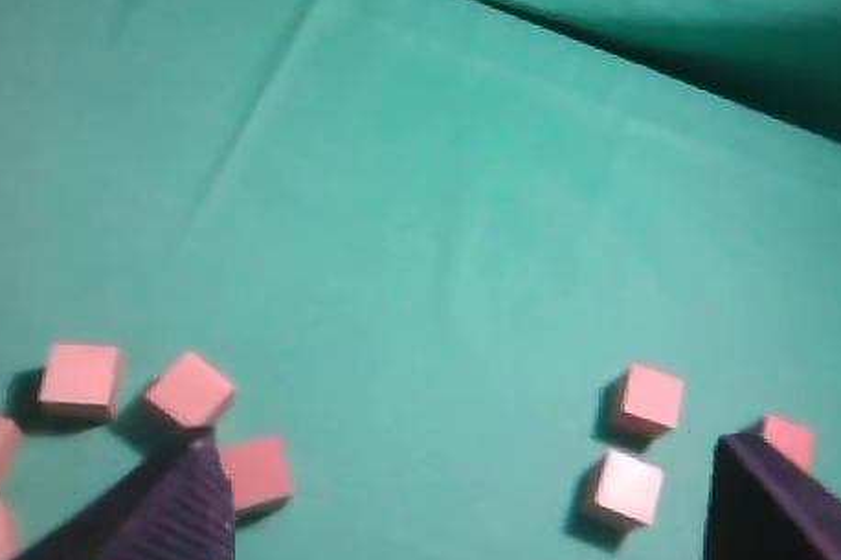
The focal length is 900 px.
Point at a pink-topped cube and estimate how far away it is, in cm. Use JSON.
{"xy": [195, 393], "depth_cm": 44.0}
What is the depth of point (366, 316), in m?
0.509
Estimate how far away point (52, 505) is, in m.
0.430
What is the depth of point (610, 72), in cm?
64.1
